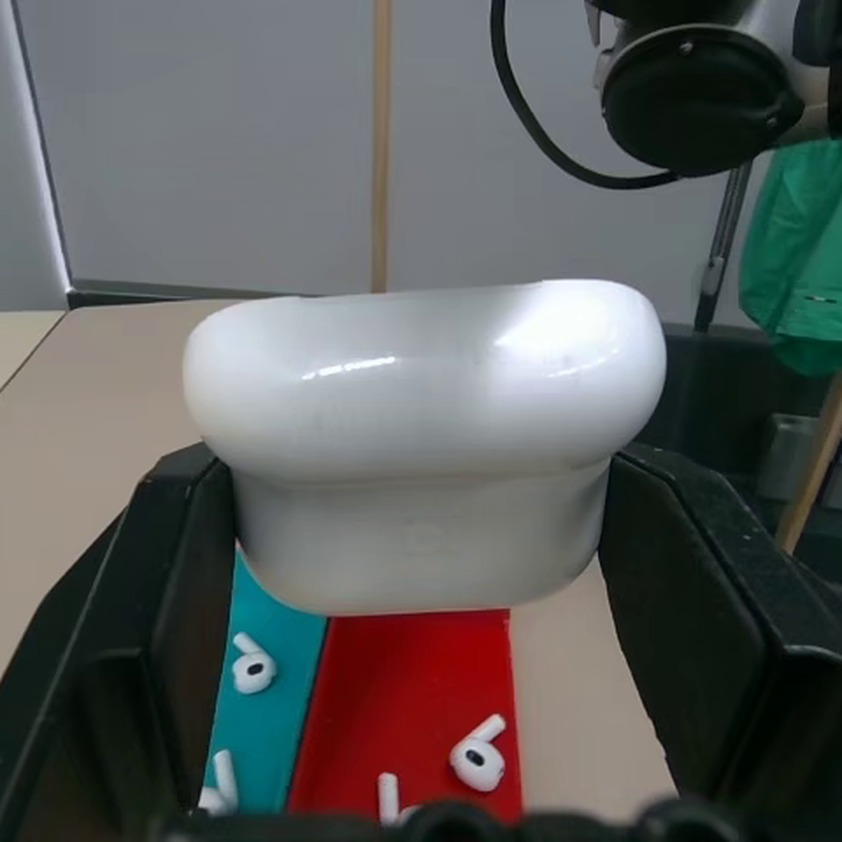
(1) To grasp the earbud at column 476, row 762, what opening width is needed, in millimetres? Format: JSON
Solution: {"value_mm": 15}
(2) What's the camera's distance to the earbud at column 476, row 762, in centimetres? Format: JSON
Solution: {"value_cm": 21.8}
